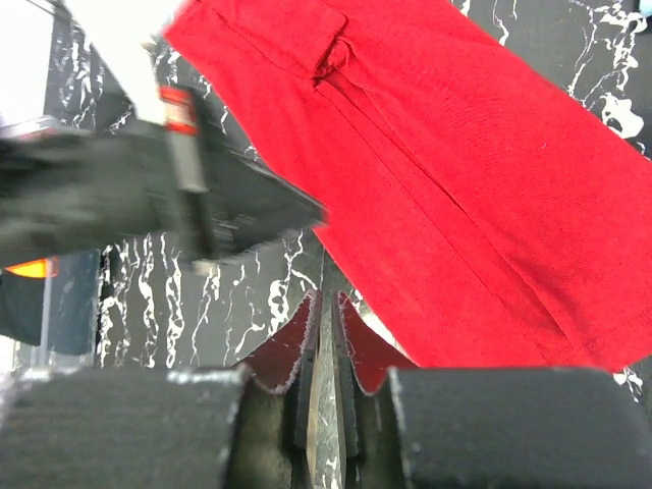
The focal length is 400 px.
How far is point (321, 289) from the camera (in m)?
0.412
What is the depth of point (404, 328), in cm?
36.5
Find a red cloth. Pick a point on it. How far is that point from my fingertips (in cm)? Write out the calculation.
Where the fingertips would meet: at (325, 301), depth ≈ 14.9 cm
Red cloth: at (490, 228), depth ≈ 34.0 cm
Ahead = object depth − fingertip depth = 34.0 − 14.9 = 19.1 cm
Right of the fingertips ≈ 13.9 cm
Down from the fingertips ≈ -3.7 cm
Distance = √(ahead² + right² + down²) = √(19.1² + 13.9² + (-3.7)²) = 23.9 cm
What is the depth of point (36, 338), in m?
0.605
